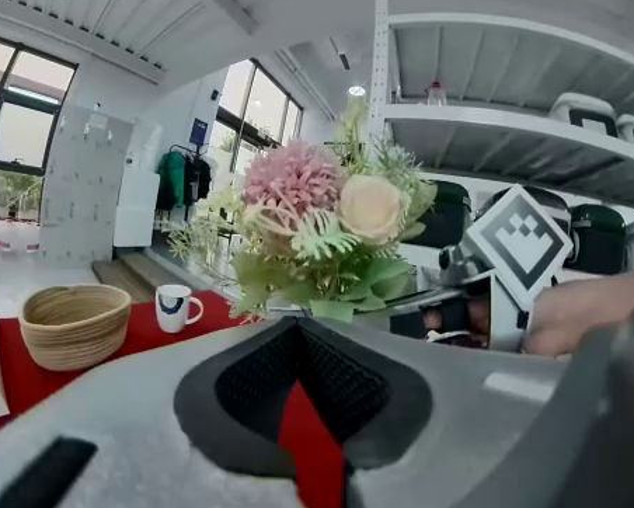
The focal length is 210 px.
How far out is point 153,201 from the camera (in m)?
2.320

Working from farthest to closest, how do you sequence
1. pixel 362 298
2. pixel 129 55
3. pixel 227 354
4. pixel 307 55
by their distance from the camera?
1. pixel 307 55
2. pixel 129 55
3. pixel 362 298
4. pixel 227 354

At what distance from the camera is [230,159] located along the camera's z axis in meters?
3.947

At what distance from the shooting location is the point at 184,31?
126.9cm

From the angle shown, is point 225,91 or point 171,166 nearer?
point 171,166

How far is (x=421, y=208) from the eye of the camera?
6.09 inches

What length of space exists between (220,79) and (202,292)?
4.295 metres

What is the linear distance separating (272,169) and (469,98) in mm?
1412

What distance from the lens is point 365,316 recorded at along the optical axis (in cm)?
16.2

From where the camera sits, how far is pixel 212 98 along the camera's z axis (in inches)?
115.08

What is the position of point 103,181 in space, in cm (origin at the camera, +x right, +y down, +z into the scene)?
(-252.4, -74.7, 169.9)

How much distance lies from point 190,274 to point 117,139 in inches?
75.13

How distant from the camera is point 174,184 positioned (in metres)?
2.609

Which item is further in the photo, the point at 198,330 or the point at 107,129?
the point at 107,129

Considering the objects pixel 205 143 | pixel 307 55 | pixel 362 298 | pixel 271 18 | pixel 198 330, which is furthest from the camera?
pixel 307 55

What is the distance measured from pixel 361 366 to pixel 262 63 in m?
5.921

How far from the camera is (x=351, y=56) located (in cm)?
351.4

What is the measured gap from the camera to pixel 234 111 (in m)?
3.624

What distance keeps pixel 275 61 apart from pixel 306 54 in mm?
749

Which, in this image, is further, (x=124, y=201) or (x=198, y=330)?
(x=124, y=201)

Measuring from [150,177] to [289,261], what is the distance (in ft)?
10.265

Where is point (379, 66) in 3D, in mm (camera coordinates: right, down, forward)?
(228, -614, 536)

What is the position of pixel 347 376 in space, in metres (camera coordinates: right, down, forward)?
(0.012, 0.048, 0.080)
